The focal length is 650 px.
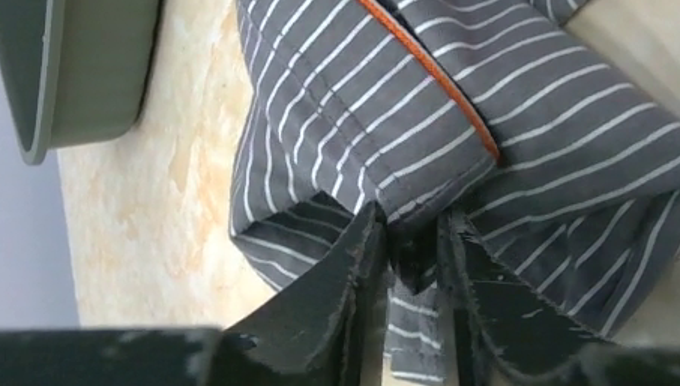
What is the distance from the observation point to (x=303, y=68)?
0.150 m

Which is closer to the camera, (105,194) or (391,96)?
(391,96)

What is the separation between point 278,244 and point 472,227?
0.274ft

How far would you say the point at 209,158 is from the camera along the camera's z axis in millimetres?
336

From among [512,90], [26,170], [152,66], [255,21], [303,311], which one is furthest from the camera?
[26,170]

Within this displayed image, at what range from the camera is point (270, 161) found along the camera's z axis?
0.180 metres

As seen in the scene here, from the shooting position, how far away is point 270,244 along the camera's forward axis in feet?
0.649

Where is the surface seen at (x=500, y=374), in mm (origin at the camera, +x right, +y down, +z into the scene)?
(16, 17, 62)

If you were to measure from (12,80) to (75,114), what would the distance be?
153 millimetres

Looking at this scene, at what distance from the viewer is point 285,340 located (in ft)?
0.256

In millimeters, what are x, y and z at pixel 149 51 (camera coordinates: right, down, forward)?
(-113, -85, 394)

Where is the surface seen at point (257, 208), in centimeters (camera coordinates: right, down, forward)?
(-2.3, 0.4, 19.1)

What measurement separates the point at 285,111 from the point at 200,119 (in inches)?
7.86

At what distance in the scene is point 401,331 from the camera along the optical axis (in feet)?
0.579

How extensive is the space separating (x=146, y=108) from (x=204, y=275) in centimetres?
12.9

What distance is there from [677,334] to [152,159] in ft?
1.143

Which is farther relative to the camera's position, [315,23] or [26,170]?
[26,170]

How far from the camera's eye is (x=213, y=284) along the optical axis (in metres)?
0.340

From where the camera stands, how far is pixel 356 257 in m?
0.111

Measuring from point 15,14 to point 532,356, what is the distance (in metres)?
0.610

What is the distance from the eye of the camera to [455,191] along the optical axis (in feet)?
0.447

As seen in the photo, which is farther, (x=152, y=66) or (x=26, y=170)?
(x=26, y=170)

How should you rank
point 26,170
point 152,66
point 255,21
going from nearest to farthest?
point 255,21 → point 152,66 → point 26,170
